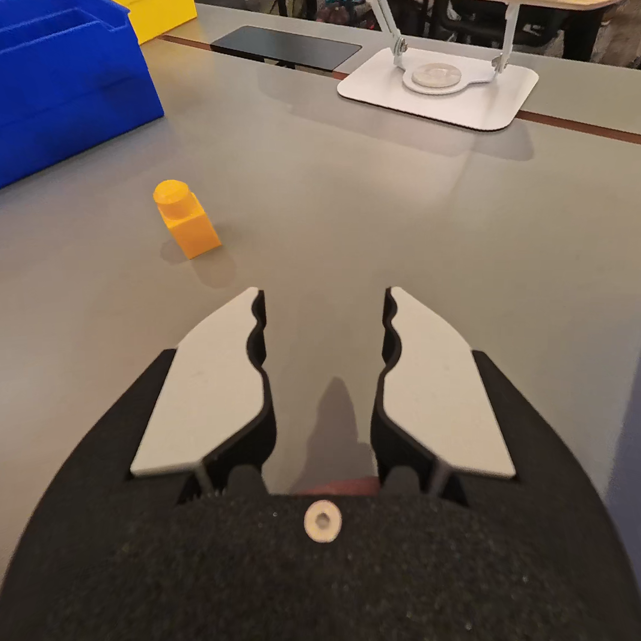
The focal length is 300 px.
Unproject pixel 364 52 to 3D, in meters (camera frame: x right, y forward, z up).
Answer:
(0.069, 0.457, 0.417)

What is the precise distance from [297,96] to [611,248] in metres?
0.399

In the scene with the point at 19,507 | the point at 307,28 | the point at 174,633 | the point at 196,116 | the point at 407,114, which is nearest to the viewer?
the point at 174,633

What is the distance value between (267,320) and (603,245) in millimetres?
277

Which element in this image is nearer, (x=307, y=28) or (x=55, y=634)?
(x=55, y=634)

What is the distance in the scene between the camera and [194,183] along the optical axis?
324 mm

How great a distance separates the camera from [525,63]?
0.398 metres

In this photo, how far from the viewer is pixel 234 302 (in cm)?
11.3

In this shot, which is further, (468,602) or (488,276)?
(488,276)

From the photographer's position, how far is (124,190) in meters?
0.327

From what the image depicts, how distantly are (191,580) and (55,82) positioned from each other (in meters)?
0.466

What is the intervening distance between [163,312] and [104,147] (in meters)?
0.284

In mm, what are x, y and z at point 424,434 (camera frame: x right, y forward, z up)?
(23, 67, -25)

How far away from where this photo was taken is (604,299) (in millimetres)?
215

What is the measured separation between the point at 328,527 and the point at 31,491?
225 mm

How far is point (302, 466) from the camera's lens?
17.9 centimetres

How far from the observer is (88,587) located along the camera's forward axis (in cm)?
4.4

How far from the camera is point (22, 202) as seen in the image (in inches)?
12.99

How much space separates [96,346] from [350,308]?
19.3 centimetres

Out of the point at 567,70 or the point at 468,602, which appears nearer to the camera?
the point at 468,602

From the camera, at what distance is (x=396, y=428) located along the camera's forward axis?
0.069 metres

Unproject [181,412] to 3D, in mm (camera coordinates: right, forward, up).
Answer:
(-33, 73, -22)

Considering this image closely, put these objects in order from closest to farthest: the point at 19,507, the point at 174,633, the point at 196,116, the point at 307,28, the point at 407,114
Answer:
the point at 174,633 < the point at 19,507 < the point at 407,114 < the point at 196,116 < the point at 307,28
